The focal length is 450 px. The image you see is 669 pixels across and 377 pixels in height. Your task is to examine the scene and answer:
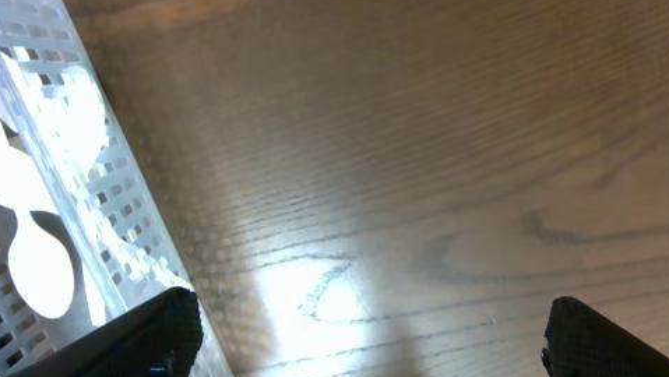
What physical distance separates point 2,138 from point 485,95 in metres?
0.30

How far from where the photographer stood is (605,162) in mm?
293

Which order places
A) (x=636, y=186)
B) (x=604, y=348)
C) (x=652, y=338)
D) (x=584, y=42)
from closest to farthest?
(x=604, y=348)
(x=584, y=42)
(x=636, y=186)
(x=652, y=338)

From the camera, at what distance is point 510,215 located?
307 mm

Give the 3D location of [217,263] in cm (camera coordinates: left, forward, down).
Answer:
(8.1, 32.8, 5.2)

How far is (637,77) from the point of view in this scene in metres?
0.28

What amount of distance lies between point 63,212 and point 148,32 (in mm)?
126

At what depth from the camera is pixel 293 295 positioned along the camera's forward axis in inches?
13.06

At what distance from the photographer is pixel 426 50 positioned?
0.28 m

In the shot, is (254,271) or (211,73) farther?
(254,271)

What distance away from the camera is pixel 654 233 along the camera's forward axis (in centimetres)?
30.5

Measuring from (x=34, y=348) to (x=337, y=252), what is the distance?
214 mm

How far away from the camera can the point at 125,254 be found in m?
0.27

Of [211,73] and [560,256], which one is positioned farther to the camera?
[560,256]

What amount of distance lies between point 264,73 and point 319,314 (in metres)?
0.17

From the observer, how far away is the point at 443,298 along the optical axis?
326 millimetres

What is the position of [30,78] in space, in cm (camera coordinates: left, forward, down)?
(14.7, 22.7, -5.3)

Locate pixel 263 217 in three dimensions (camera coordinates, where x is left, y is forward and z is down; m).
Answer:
(0.048, 0.317, 0.019)

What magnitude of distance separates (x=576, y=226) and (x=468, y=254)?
7.8cm

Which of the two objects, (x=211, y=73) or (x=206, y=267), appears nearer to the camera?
(x=211, y=73)

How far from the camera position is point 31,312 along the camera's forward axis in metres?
0.33

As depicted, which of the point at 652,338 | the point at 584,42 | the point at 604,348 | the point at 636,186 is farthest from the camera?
the point at 652,338
